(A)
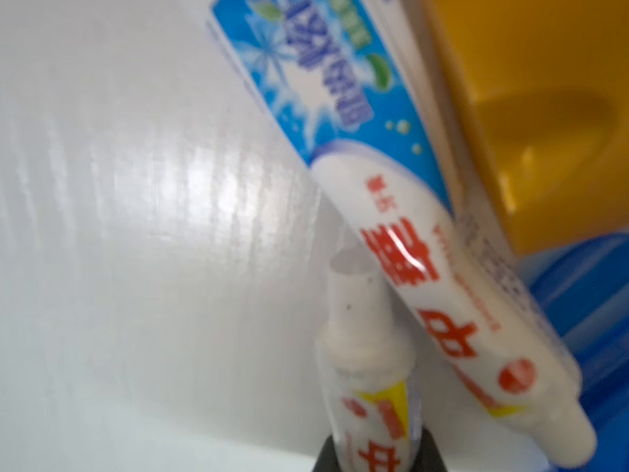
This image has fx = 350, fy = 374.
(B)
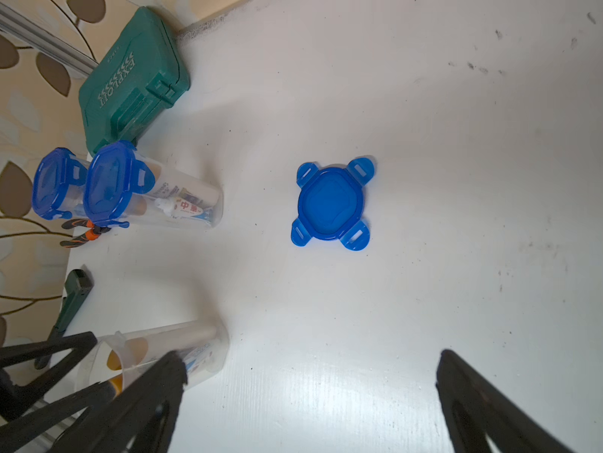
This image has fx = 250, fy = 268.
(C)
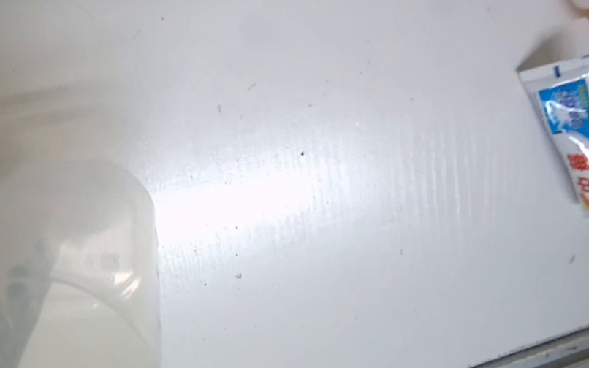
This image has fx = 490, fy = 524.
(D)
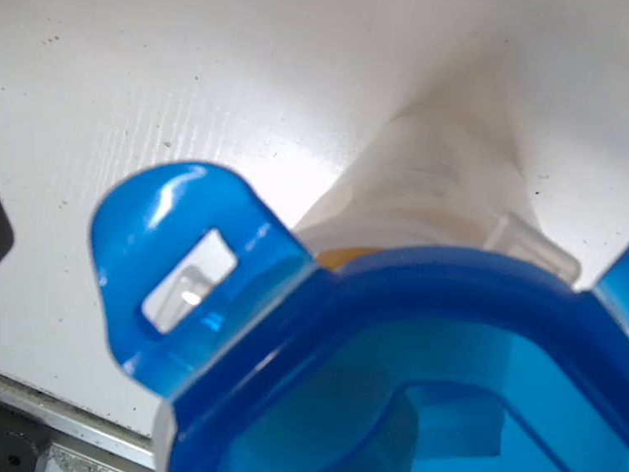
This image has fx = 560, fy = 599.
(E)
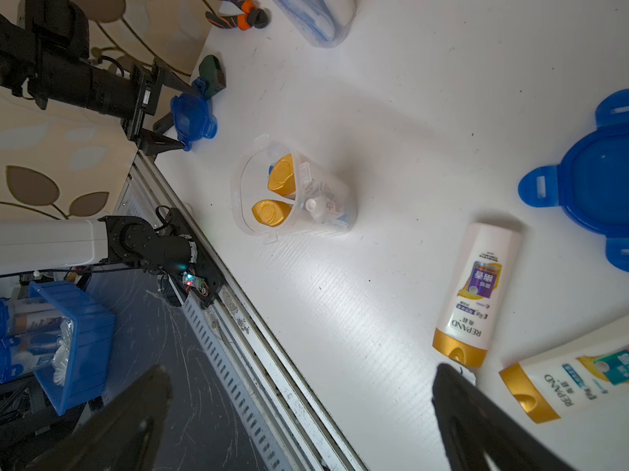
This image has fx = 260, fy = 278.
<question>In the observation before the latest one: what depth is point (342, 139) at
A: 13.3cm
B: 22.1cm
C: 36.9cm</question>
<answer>B</answer>
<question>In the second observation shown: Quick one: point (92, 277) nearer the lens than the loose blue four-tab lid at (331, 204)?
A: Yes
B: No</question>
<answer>B</answer>
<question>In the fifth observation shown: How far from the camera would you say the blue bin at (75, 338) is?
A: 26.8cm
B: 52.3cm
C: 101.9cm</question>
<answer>B</answer>
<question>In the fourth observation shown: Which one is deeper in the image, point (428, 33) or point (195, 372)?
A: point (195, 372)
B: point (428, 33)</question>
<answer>B</answer>
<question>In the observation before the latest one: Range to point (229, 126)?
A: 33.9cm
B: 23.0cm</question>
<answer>B</answer>
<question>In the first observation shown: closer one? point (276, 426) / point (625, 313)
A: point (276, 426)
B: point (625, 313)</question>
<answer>B</answer>
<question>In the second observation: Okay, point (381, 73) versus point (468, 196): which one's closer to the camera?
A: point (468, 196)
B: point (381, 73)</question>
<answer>A</answer>
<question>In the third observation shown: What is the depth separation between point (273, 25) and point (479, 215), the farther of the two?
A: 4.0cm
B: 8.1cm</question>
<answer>B</answer>
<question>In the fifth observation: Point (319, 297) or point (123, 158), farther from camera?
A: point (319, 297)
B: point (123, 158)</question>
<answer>B</answer>
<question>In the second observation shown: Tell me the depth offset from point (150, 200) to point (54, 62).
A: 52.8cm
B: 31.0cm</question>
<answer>B</answer>
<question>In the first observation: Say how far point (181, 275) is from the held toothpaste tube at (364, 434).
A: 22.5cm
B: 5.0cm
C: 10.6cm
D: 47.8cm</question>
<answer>B</answer>
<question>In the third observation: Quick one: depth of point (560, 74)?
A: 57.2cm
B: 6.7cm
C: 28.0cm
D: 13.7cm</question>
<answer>C</answer>
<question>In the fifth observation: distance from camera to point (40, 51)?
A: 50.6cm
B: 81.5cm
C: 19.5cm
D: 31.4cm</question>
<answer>D</answer>
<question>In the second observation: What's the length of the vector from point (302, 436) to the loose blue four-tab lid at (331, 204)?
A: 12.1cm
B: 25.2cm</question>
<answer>B</answer>
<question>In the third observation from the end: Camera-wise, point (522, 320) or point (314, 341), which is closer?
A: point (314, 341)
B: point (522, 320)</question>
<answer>A</answer>
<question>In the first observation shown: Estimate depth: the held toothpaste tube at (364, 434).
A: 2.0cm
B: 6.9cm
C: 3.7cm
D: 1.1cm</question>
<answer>B</answer>
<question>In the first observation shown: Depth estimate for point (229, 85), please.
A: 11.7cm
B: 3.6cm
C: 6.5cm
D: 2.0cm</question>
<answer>C</answer>
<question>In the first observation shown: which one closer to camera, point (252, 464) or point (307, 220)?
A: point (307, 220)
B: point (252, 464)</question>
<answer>A</answer>
